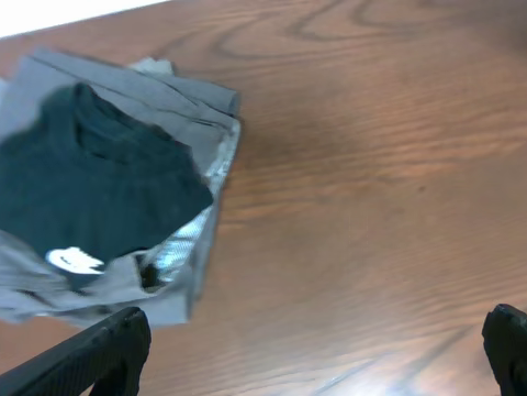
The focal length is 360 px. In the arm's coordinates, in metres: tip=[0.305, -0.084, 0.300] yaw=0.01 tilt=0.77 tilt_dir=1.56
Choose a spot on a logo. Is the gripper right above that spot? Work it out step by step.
Logo: pixel (69, 259)
Going straight down, the gripper lands at: (310, 315)
Error right in the picture: about -0.208 m
Error up in the picture: about 0.043 m
Picture right, in the arm's axes = (cos(yaw), sin(yaw)) = (cos(0.01), sin(0.01)) = (1.000, 0.010)
Picture up, in the arm's axes = (-sin(yaw), cos(yaw)) = (-0.010, 1.000)
Move = error right * picture right + error up * picture up = -0.208 * (1.000, 0.010) + 0.043 * (-0.010, 1.000) = (-0.208, 0.041) m
Goal = tip + move = (0.305, -0.084) + (-0.208, 0.041) = (0.097, -0.043) m
Length of the move = sqrt((-0.208)^2 + 0.041^2) = 0.212 m
Lined up (within 0.02 m)? 0.212 >= 0.02, so no
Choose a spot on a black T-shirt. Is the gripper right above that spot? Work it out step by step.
Black T-shirt: pixel (87, 185)
Going straight down, the gripper lands at: (310, 315)
Error right in the picture: about -0.207 m
Error up in the picture: about 0.111 m
Picture right, in the arm's axes = (cos(yaw), sin(yaw)) = (cos(0.01), sin(0.01)) = (1.000, 0.010)
Picture up, in the arm's axes = (-sin(yaw), cos(yaw)) = (-0.010, 1.000)
Move = error right * picture right + error up * picture up = -0.207 * (1.000, 0.010) + 0.111 * (-0.010, 1.000) = (-0.208, 0.109) m
Goal = tip + move = (0.305, -0.084) + (-0.208, 0.109) = (0.097, 0.025) m
Length of the move = sqrt((-0.208)^2 + 0.109^2) = 0.235 m
Lined up (within 0.02 m)? 0.235 >= 0.02, so no
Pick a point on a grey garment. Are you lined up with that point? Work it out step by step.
Grey garment: pixel (11, 284)
Going straight down, the gripper lands at: (310, 315)
Error right in the picture: about -0.276 m
Error up in the picture: about 0.023 m
Picture right, in the arm's axes = (cos(yaw), sin(yaw)) = (cos(0.01), sin(0.01)) = (1.000, 0.010)
Picture up, in the arm's axes = (-sin(yaw), cos(yaw)) = (-0.010, 1.000)
Move = error right * picture right + error up * picture up = -0.276 * (1.000, 0.010) + 0.023 * (-0.010, 1.000) = (-0.276, 0.020) m
Goal = tip + move = (0.305, -0.084) + (-0.276, 0.020) = (0.029, -0.064) m
Length of the move = sqrt((-0.276)^2 + 0.020^2) = 0.277 m
Lined up (within 0.02 m)? 0.277 >= 0.02, so no
